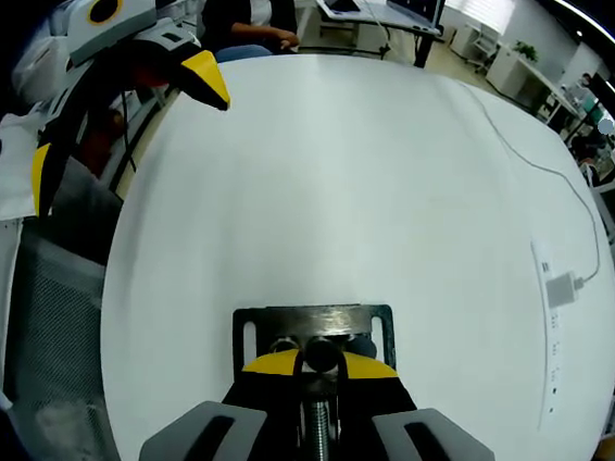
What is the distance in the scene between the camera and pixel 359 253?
0.690 ft

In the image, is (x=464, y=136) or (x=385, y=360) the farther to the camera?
(x=464, y=136)

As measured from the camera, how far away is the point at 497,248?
8.43 inches

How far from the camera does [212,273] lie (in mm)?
200

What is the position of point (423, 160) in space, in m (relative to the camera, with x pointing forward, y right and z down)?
(0.264, 0.149, -0.093)

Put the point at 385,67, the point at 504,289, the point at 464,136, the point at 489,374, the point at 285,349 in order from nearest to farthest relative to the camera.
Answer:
the point at 285,349 < the point at 489,374 < the point at 504,289 < the point at 464,136 < the point at 385,67

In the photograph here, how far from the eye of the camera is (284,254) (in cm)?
20.9

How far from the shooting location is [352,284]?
198 millimetres

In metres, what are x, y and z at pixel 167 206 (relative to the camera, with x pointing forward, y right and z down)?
(0.231, -0.161, -0.030)

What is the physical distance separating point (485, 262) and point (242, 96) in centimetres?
41.4

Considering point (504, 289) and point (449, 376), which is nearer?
point (449, 376)

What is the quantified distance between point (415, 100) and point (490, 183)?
19.0 cm

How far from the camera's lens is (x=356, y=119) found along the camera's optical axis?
29.2cm

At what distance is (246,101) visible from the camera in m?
0.311

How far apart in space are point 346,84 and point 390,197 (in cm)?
23.8

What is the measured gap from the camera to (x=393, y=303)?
19.0 centimetres

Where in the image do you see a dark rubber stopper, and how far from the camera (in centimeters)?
(321, 356), 11.1 centimeters

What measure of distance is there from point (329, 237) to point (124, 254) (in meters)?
0.235
